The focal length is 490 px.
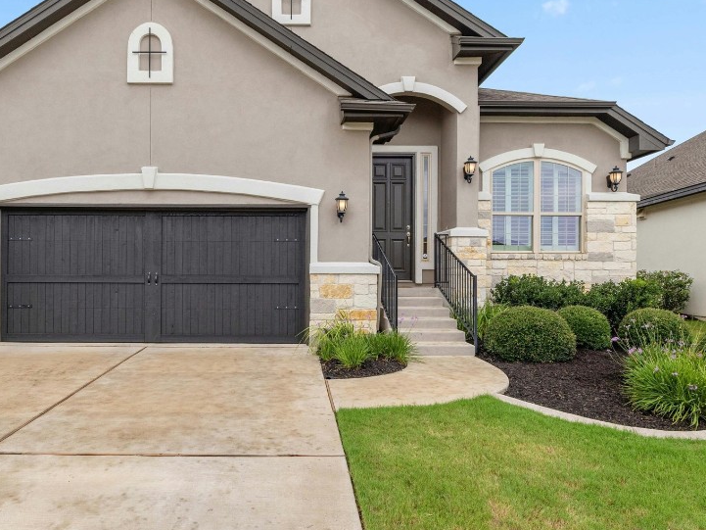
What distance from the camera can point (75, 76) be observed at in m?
7.08

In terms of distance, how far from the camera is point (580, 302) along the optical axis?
9.90 m

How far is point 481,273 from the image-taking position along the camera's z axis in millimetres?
9852

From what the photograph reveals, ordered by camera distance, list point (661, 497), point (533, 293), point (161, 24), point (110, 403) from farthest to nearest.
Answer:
1. point (533, 293)
2. point (161, 24)
3. point (110, 403)
4. point (661, 497)

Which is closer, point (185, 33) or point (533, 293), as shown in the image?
point (185, 33)

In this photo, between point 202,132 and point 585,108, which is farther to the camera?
point 585,108

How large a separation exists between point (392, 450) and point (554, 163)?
29.0ft

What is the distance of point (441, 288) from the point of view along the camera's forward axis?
9636mm

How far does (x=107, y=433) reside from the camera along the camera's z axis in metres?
3.89

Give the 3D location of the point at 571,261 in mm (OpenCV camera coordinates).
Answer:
(4427, -92, 11107)

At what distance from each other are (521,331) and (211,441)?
4991 mm

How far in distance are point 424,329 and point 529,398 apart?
2.66 metres

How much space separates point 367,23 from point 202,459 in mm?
8717

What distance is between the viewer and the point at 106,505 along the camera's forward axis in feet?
9.20

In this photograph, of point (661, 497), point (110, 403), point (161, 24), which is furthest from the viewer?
point (161, 24)

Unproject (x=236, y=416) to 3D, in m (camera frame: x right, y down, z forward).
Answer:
(-1.11, 1.42, 4.50)

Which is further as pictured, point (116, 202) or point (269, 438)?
point (116, 202)

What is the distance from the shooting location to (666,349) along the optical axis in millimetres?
6157

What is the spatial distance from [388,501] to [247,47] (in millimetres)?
6825

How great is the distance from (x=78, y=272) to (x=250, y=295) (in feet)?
9.36

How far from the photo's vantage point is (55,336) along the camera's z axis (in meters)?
7.44

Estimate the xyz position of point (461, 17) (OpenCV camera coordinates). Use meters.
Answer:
(1.97, -4.68, 9.62)

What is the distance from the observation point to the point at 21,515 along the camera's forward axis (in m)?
2.60
